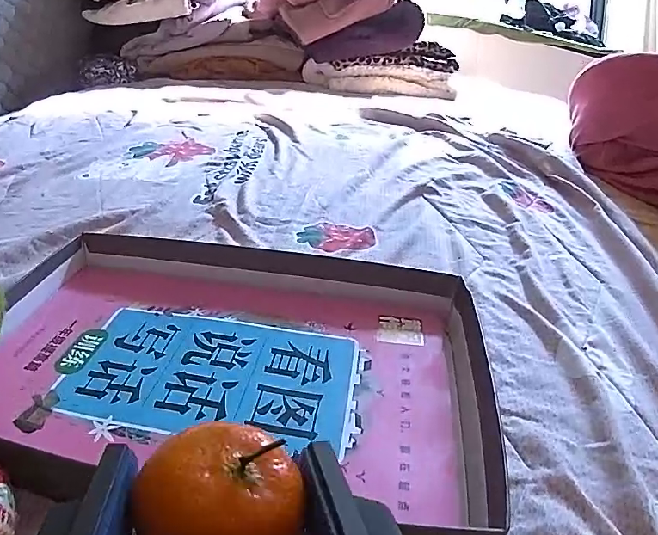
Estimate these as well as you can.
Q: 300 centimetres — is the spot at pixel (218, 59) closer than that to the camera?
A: Yes.
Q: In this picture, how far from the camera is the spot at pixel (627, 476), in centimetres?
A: ~24.1 centimetres.
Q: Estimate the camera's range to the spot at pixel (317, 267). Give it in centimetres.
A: ~39.1 centimetres.
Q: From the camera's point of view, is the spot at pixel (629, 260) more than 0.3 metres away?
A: Yes.
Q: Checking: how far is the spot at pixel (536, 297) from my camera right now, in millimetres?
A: ~416 millimetres.
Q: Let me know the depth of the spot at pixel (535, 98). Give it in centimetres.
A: ~149.3 centimetres.
